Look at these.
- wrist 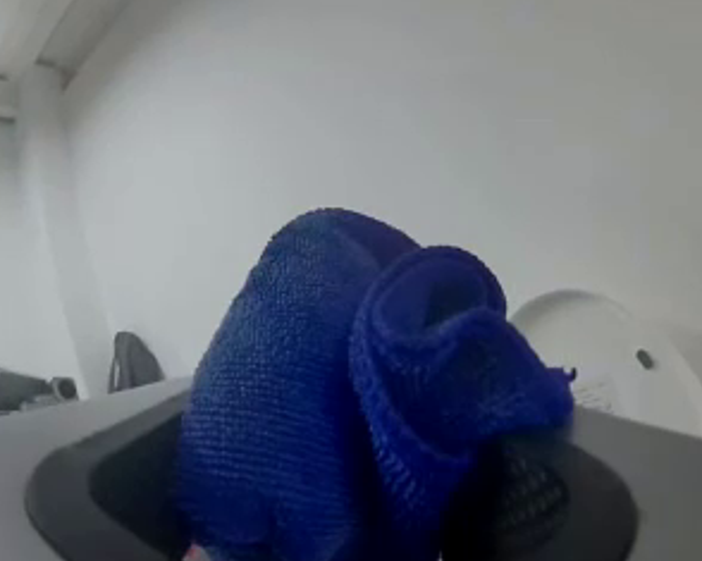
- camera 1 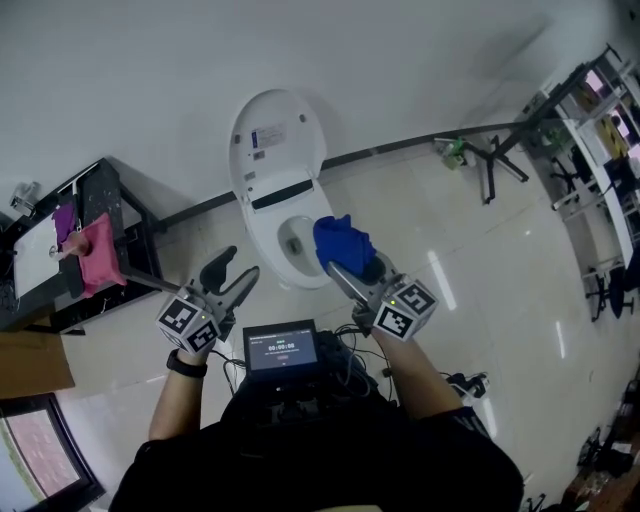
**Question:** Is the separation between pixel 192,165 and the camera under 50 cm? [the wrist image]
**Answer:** No.

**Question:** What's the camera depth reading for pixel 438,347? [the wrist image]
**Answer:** Approximately 7.5 cm.

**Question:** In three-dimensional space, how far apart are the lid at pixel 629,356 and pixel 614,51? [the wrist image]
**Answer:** Approximately 61.1 cm.

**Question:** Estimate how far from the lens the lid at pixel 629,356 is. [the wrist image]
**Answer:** Approximately 57.3 cm.

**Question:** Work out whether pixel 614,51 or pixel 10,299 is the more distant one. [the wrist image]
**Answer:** Pixel 10,299.

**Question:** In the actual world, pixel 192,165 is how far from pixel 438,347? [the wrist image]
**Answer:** Approximately 120.1 cm.

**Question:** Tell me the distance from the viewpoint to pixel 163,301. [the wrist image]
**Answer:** Approximately 124.4 cm.

